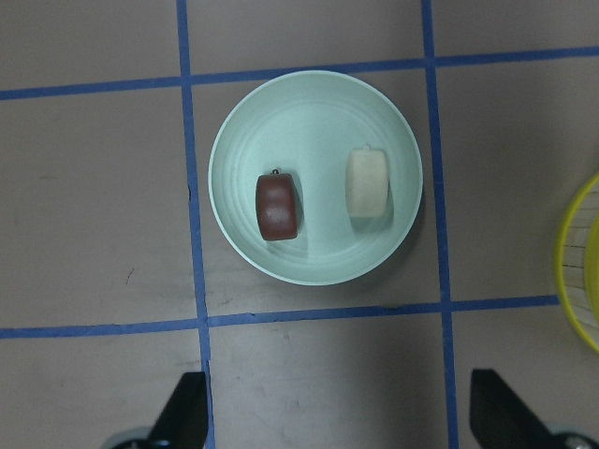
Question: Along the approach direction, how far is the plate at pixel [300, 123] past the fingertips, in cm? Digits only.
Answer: 28.2

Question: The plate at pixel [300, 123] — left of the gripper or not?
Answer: yes

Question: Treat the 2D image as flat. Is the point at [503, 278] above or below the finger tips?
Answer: above

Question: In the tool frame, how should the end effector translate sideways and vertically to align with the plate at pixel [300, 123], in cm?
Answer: 1.4 left, 12.9 up

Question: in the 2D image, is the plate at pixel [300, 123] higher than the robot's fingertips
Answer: yes

